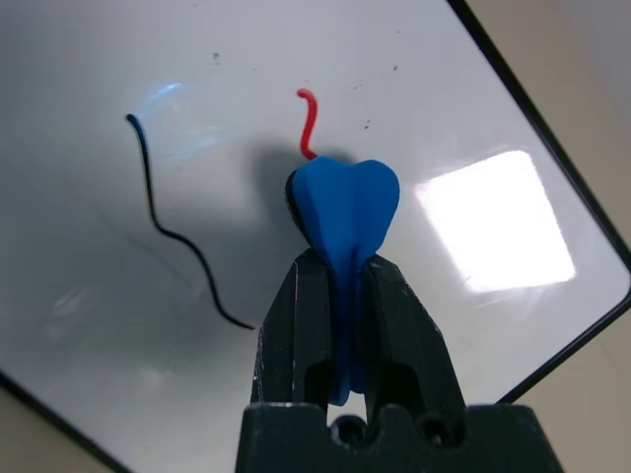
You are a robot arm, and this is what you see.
Question: Would pixel (446, 363) be farther from the viewpoint than pixel (359, 199)?
(A) No (B) Yes
Answer: A

Question: Would pixel (279, 432) be farther from the viewpoint than pixel (310, 208)?
(A) Yes (B) No
Answer: B

Question: Would the eraser at (345, 223) be farther from the viewpoint than pixel (327, 449)?
(A) No (B) Yes
Answer: B

Question: Would pixel (312, 279) be farther from the viewpoint than pixel (500, 414)?
(A) No (B) Yes
Answer: B

Question: Checking: how far is pixel (310, 208) from the eraser at (345, 223)?
Answer: 0.011 metres.

